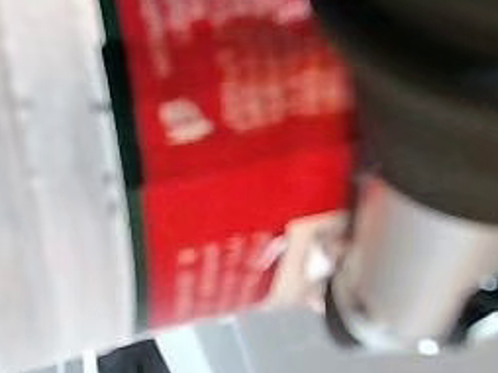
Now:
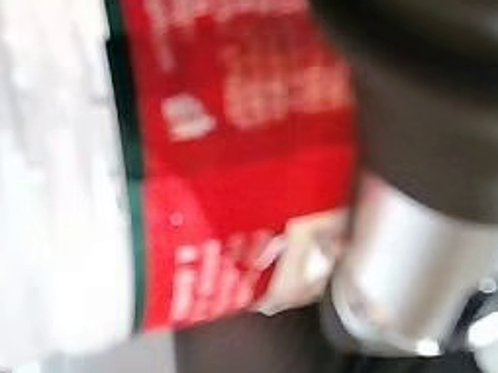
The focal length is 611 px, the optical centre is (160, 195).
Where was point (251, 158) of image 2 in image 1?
moved
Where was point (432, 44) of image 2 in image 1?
on the gripper
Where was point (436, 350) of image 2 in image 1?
on the gripper
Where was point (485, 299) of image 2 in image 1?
on the gripper
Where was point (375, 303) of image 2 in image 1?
on the gripper
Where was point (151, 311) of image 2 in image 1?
on the gripper
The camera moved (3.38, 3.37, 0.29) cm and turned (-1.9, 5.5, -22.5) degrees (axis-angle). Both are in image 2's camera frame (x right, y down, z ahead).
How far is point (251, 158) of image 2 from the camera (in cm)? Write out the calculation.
Same point in image 1: it moved, so can't triangulate
Estimated depth ≈ 7.3 cm
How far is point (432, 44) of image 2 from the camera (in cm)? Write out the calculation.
Same point in image 1: it moves with the camera, so can't triangulate
Estimated depth ≈ 5.7 cm
